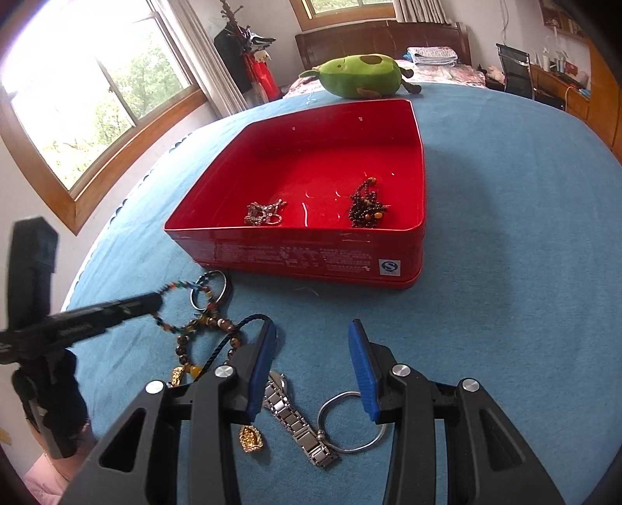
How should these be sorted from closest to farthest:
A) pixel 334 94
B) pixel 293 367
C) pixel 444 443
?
pixel 444 443
pixel 293 367
pixel 334 94

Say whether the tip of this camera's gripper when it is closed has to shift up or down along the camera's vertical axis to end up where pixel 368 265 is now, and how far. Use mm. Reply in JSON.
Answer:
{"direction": "up", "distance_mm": 36}

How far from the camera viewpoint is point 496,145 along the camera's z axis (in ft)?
0.768

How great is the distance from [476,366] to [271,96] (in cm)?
247.8

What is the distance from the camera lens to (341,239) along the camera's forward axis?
14.8cm

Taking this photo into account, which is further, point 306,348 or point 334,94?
point 334,94

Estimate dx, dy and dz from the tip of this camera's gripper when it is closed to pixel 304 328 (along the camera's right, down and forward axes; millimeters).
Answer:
(-6, 14, 58)

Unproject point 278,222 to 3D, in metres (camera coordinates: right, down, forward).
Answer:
(-0.036, -0.048, 0.264)

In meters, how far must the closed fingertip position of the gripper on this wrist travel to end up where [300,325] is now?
0.062

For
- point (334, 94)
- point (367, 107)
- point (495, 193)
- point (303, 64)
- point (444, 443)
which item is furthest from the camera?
point (303, 64)

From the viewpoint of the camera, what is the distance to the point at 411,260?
0.149m

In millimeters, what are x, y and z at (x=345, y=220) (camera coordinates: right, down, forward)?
(35, -45, 237)

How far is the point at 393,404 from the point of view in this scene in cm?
6.5

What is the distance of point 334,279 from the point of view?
19.3cm

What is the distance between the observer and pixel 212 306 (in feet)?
0.715

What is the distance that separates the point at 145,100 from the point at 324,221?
1898 mm

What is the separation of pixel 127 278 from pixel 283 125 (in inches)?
14.06

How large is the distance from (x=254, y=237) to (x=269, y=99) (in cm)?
235.7

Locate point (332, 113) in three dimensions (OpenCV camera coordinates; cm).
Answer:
(3.0, -20.8, 28.1)

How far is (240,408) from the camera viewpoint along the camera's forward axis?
6.4 centimetres

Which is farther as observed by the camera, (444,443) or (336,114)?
(336,114)

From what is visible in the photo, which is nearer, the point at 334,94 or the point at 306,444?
the point at 306,444

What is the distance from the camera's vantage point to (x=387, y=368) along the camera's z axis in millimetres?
80

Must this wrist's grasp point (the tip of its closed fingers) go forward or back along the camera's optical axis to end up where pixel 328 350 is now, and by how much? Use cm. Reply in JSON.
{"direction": "forward", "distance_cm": 4.2}

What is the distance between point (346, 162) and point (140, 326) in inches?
13.75

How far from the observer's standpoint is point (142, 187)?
569mm

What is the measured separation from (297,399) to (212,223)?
233 millimetres
